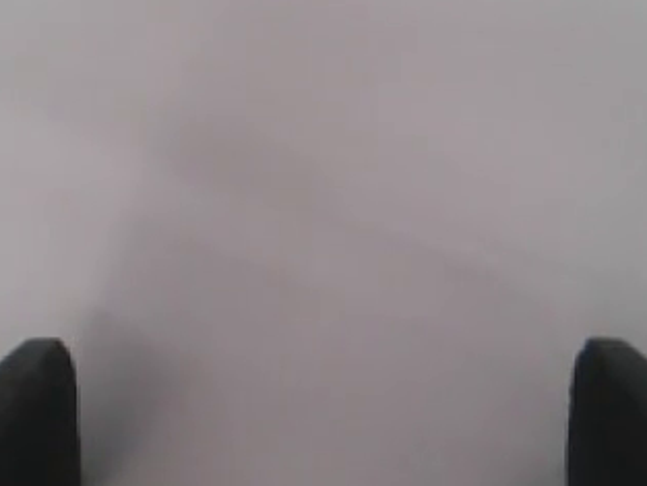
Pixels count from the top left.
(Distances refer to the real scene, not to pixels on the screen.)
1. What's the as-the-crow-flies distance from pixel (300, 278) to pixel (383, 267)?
About 1 centimetre apart.
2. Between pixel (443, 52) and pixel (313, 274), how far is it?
They're about 4 centimetres apart.
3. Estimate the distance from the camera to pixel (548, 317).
It's about 14 centimetres away.
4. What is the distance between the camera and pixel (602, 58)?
Somewhere near 15 centimetres.
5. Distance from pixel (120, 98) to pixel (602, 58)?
It comes to 7 centimetres.
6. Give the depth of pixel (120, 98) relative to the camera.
14 centimetres.
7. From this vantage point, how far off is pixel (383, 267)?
It's about 14 centimetres away.
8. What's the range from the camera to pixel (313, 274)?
Looks like 14 centimetres.
